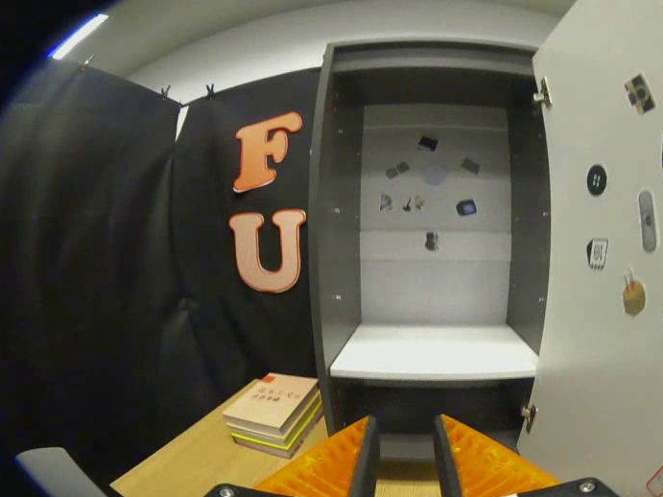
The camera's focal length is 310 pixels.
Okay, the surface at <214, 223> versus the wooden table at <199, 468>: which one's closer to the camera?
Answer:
wooden table at <199, 468>
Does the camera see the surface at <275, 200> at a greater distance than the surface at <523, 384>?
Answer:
yes
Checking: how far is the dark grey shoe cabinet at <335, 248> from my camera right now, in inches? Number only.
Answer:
20.1
